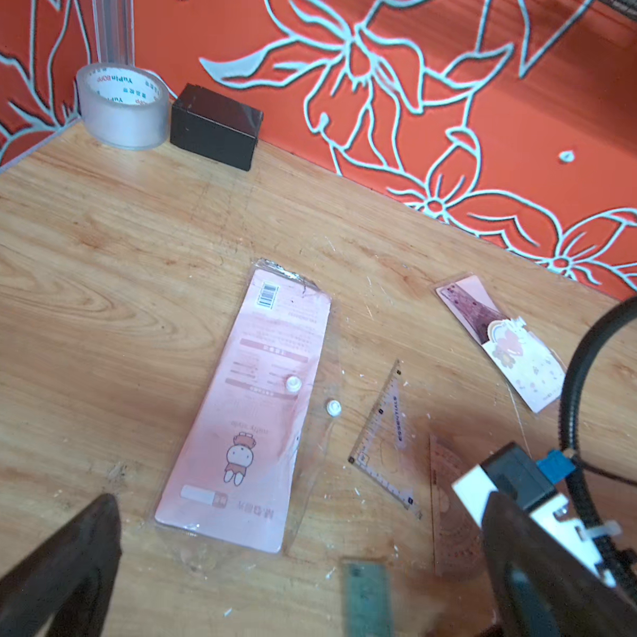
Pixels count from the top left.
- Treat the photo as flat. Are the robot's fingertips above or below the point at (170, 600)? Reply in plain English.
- The robot's fingertips appear above the point at (170, 600) in the photo.
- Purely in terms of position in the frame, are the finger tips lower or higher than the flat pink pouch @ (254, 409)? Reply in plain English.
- The finger tips are lower in the frame.
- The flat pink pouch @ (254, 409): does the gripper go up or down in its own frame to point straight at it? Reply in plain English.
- It's down in the gripper's frame.
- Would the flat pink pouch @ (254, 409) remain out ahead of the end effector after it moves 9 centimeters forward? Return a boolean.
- true
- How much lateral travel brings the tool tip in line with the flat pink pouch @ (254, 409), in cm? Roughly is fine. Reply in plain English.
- I'd say 3 centimeters to the left.
